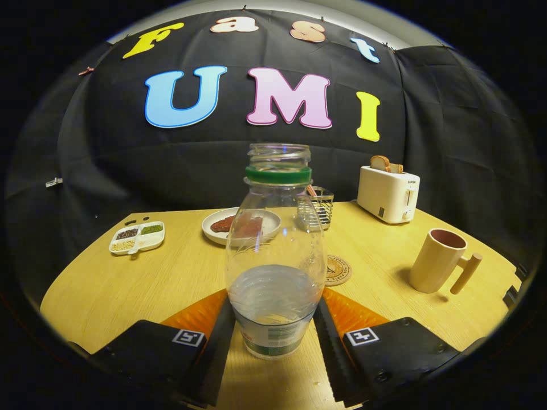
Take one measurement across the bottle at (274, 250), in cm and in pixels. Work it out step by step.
True size ≈ 5.4 cm
Endpoints: (226, 250), (324, 252)
Apparent size = √((324 − 226)² + (252 − 250)²) = 98 px
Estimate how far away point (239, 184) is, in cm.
63.3
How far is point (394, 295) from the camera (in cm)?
21.3
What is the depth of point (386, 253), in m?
0.331
